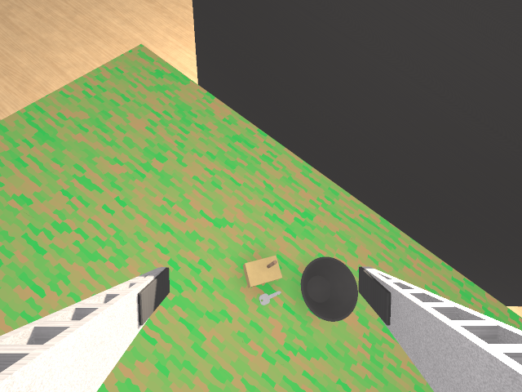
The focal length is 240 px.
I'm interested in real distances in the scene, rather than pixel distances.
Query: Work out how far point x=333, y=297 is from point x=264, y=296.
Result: 13.8cm
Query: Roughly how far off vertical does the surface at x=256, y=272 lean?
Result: 90°
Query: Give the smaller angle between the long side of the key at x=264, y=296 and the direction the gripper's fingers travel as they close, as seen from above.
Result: 22°
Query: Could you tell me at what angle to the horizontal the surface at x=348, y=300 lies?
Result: 64°
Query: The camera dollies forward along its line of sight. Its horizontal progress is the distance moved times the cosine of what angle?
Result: 64°
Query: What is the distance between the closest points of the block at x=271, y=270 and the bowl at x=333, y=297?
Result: 3.5cm
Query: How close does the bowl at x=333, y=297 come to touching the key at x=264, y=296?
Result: 4.5cm
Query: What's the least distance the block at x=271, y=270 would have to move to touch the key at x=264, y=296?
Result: 1.8cm
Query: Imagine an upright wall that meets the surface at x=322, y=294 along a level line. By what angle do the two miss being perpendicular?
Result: 0°
